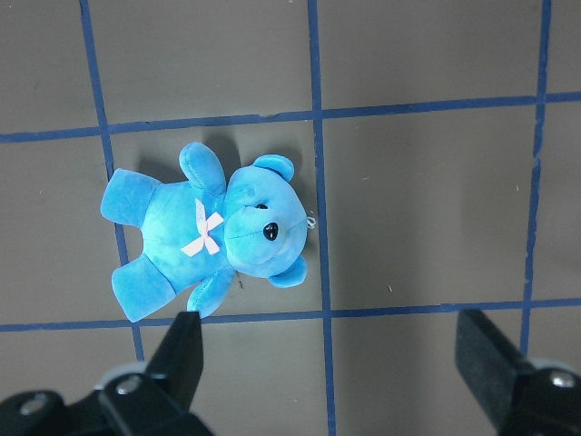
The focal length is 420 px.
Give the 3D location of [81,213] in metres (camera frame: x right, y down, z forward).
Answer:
(-0.246, -0.004, 0.485)

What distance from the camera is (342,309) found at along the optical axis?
1.625 feet

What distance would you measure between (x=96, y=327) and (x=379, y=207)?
0.366 meters

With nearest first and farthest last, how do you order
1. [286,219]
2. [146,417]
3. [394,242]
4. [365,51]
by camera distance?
[146,417] → [286,219] → [365,51] → [394,242]

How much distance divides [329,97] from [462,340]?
358mm

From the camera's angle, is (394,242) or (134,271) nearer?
(134,271)

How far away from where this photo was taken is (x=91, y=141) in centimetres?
47.0

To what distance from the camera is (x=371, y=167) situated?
46.6 cm

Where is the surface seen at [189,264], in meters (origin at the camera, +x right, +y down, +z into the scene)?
(-0.108, 0.049, 0.430)

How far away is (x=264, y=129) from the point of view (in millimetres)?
462

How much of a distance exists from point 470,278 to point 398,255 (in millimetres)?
88

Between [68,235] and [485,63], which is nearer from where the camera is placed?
[485,63]

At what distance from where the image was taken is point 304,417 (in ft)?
1.704

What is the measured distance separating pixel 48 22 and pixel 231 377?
0.452 meters

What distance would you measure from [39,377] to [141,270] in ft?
0.777

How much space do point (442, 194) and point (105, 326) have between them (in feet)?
1.396

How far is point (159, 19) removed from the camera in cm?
44.6

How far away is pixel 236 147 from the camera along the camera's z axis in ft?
1.528

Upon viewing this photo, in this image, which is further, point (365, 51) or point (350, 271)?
point (350, 271)

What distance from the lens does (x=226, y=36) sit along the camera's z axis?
1.466 feet

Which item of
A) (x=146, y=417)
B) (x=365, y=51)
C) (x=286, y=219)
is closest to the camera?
(x=146, y=417)

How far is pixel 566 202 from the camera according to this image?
0.468 m

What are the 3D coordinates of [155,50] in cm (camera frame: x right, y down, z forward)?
(-14.9, -17.9, 45.1)
